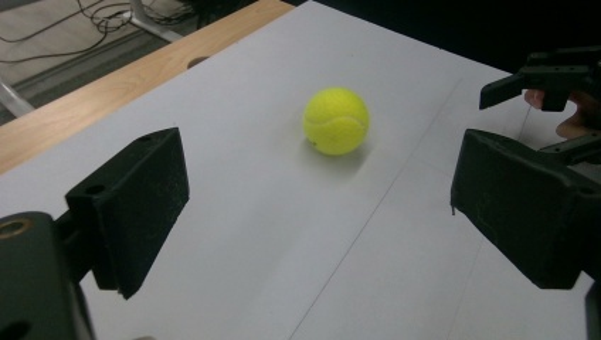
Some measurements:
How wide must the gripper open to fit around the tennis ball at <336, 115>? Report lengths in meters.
0.062 m

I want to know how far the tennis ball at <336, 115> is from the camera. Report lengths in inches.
11.1 in

